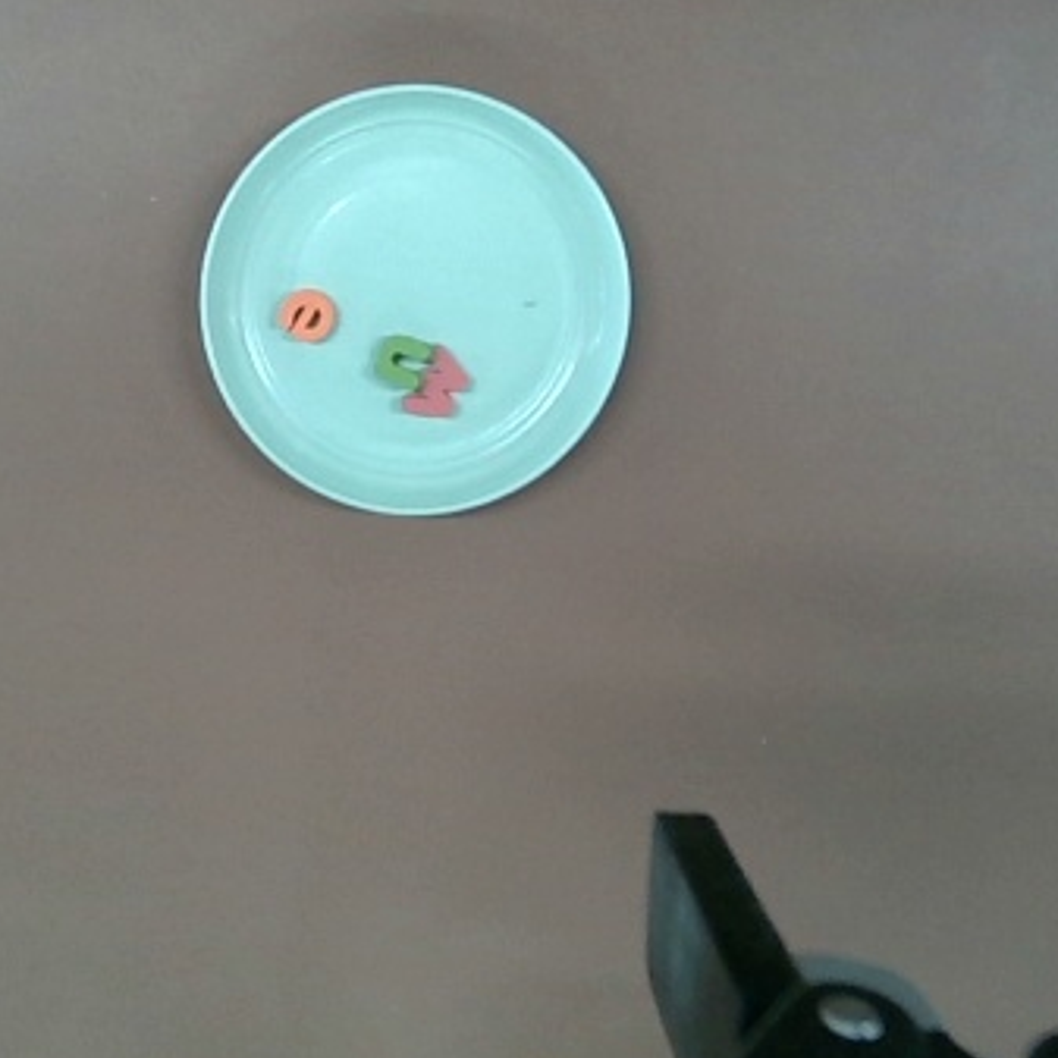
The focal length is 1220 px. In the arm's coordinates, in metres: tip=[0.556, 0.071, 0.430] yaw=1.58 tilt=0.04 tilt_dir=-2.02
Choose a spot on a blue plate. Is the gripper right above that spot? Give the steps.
Blue plate: pixel (450, 227)
Where the gripper would land: (389, 436)
Gap right in the image ≈ 0.030 m
Gap up in the image ≈ 0.100 m
Image right, in the arm's axes = (cos(yaw), sin(yaw)) = (cos(1.58), sin(1.58)) = (-0.009, 1.000)
Image up, in the arm's axes = (-sin(yaw), cos(yaw)) = (-1.000, -0.009)
Move = gap right · image right + gap up · image up = 0.030 · (-0.009, 1.000) + 0.100 · (-1.000, -0.009) = (-0.100, 0.029) m
Goal = tip + move = (0.556, 0.071) + (-0.100, 0.029) = (0.456, 0.100) m
Distance to move = √((-0.100)² + 0.029²) = 0.104 m
Lined up (within 0.02 m)? 0.104 ≥ 0.02, so no
